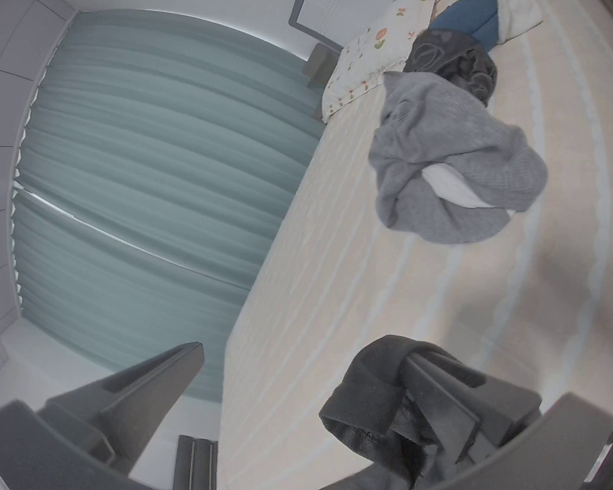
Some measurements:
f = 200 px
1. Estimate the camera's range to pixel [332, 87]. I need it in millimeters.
747 mm
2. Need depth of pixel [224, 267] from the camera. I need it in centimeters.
137.4 cm
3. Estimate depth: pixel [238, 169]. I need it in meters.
1.206 m
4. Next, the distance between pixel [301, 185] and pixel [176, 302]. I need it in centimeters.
130.2 cm
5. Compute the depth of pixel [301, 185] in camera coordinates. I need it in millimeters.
992 mm
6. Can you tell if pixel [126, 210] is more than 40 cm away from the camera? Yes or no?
yes
